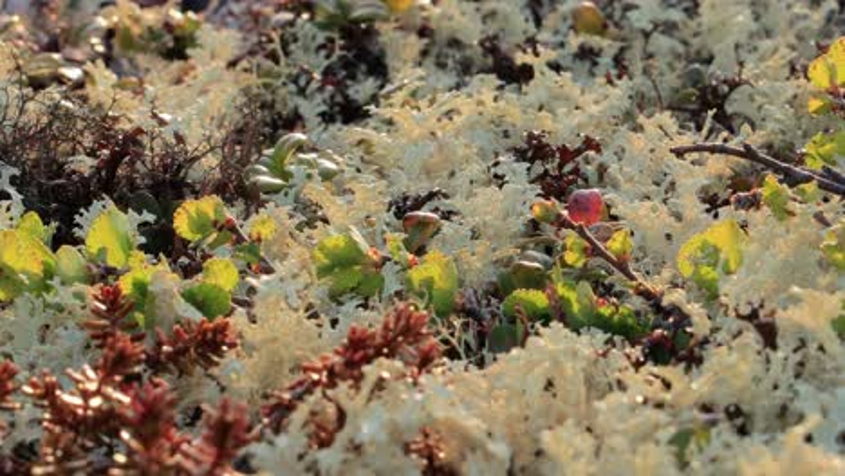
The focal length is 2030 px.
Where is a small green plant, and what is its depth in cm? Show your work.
Pixel: (291, 164)
Endpoints: (246, 173), (338, 157)
Size in the image = √((338 - 246)² + (173 - 157)²) = 93 px
Physical size ≈ 2.2 cm
Depth = focal length × physical size / size in the image = 2030 × 2.2 / 93 = 48.0 cm
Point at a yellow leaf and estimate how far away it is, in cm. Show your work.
Pixel: (111, 238)
Endpoints: (111, 208), (111, 265)
Size in the image = 265 - 208 = 57 px
Physical size ≈ 1.2 cm
Depth = focal length × physical size / size in the image = 2030 × 1.2 / 57 = 42.7 cm
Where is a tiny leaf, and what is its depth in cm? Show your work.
Pixel: (436, 282)
Endpoints: (428, 253), (445, 314)
Size in the image = √((445 - 428)² + (314 - 253)²) = 63 px
Physical size ≈ 1.3 cm
Depth = focal length × physical size / size in the image = 2030 × 1.3 / 63 = 41.9 cm
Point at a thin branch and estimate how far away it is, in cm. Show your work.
Pixel: (611, 258)
Endpoints: (558, 215), (659, 300)
Size in the image = √((659 - 558)² + (300 - 215)²) = 132 px
Physical size ≈ 2.6 cm
Depth = focal length × physical size / size in the image = 2030 × 2.6 / 132 = 40.0 cm
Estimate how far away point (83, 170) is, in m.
0.479
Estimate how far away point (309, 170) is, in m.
0.477
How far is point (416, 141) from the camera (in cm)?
49.7
